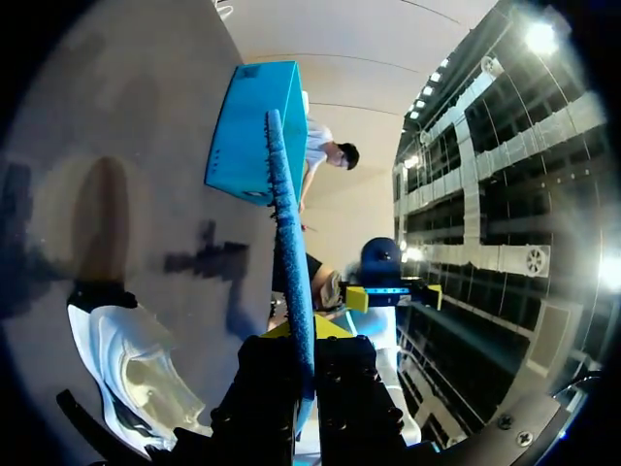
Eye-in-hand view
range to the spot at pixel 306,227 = 98 inches
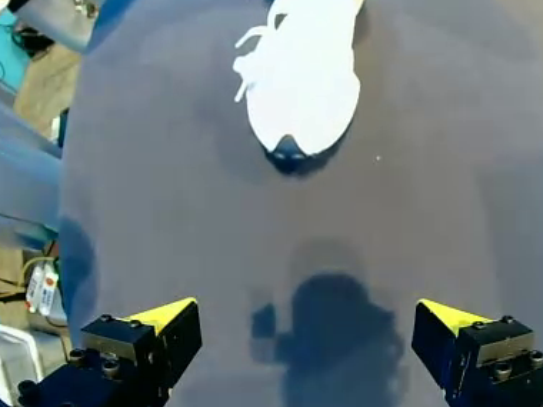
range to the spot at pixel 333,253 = 10 inches
